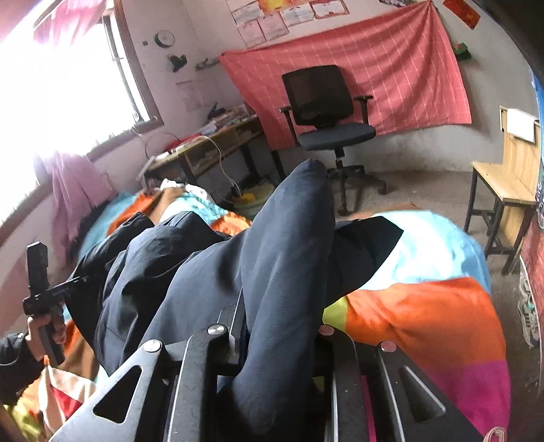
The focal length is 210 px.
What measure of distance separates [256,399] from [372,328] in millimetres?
282

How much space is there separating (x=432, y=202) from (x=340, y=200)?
67.5 centimetres

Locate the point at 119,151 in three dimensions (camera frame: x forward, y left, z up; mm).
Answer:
(901, 846, 488)

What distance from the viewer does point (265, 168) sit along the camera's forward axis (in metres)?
1.99

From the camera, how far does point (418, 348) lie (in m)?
0.21

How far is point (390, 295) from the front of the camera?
12.05 inches

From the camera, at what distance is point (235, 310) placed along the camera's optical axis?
0.10 metres

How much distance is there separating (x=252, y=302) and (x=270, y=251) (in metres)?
0.02

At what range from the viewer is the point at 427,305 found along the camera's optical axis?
25.1 centimetres

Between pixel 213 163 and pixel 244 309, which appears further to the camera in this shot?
pixel 213 163

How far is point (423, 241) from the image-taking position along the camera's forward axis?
33.8 cm

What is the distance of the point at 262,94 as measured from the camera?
1420 millimetres

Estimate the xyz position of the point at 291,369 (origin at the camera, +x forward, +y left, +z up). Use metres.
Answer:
(0.061, -0.008, -0.045)

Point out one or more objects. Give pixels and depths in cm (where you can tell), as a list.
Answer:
- black office chair (326,112): 126.8 cm
- wall cloth (374,68)

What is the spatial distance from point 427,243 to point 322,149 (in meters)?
0.92

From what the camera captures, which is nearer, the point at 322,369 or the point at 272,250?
the point at 322,369

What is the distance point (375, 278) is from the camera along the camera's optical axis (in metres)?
0.35

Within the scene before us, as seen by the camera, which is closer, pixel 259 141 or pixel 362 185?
pixel 362 185
